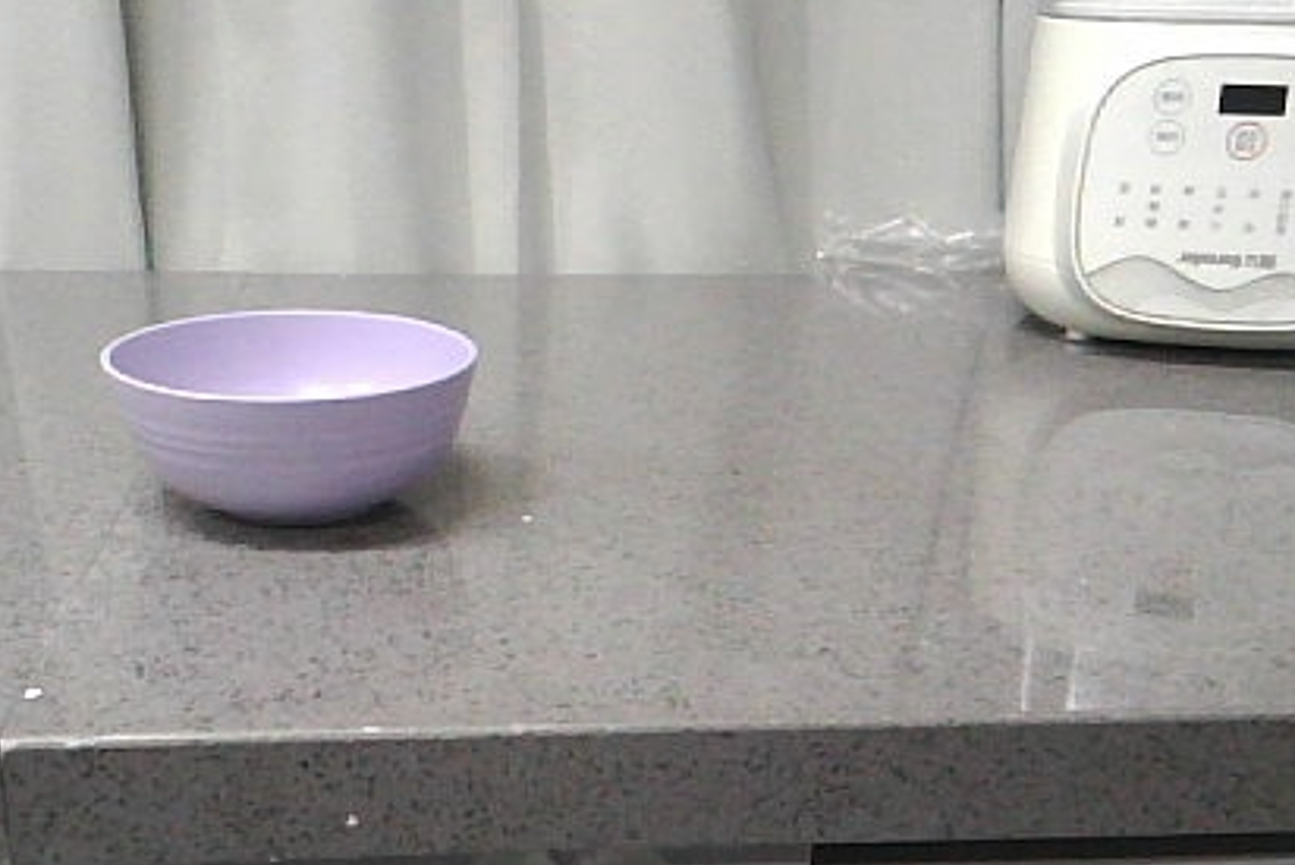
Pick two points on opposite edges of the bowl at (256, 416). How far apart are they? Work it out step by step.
Actual size ~ 11.4 cm
Edge pixels: (127, 416), (460, 416)
Size in pixels = 460 - 127 = 333 px
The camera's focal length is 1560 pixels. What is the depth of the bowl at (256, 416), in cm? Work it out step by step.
Depth = focal length * actual size / size in pixels = 1560 * 11.4 / 333 = 53.4 cm
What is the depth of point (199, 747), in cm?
41.9
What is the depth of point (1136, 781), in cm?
45.0
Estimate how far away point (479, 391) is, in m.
0.748
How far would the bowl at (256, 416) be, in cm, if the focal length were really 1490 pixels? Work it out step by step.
Depth = focal length * actual size / size in pixels = 1490 * 11.4 / 333 = 51.0 cm
